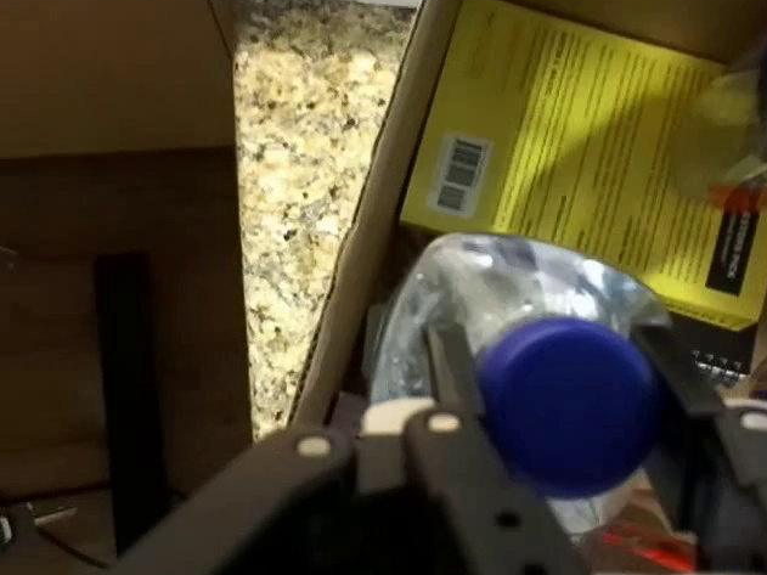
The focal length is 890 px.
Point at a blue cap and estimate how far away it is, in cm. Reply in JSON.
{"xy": [569, 385], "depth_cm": 15.3}
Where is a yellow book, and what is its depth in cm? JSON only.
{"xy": [564, 97], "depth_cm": 50.4}
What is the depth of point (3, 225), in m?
1.388
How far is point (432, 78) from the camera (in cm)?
43.2
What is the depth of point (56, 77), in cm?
99.2
